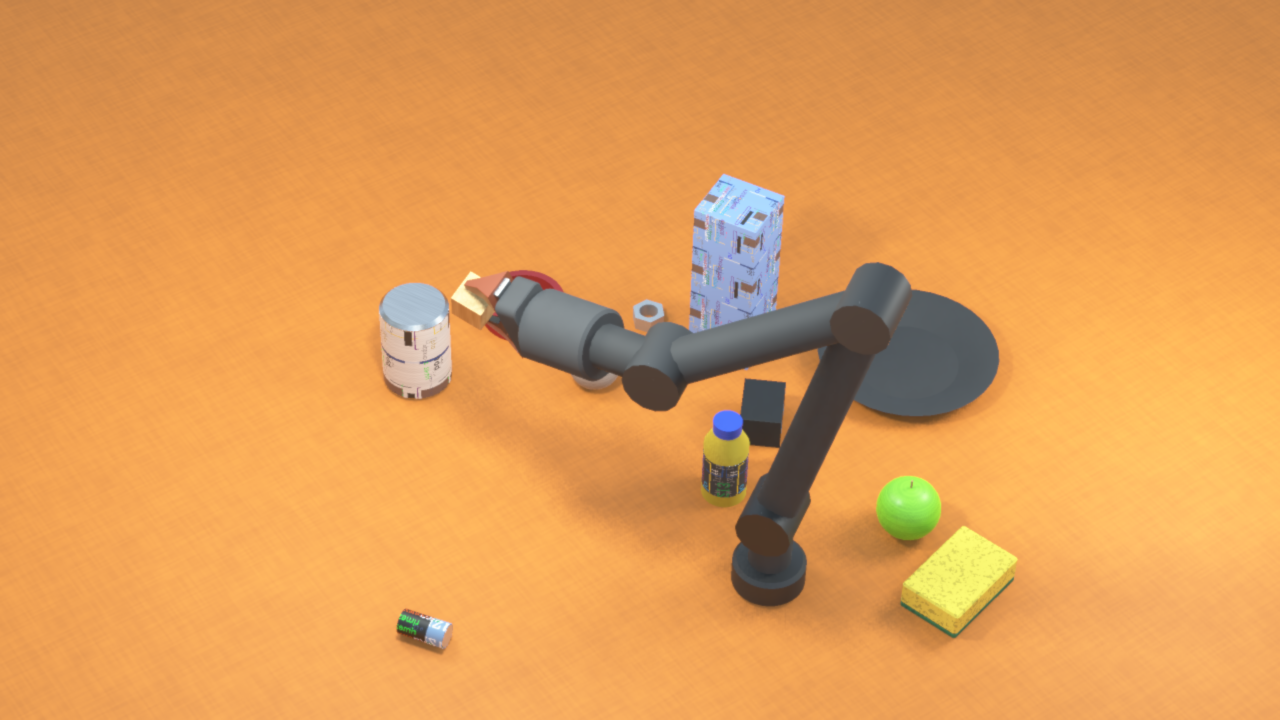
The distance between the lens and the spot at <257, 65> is 3.37 m.
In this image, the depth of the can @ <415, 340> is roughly 2.90 m.
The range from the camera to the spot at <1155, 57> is 3.41 m.
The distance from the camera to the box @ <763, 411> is 2.91 m.
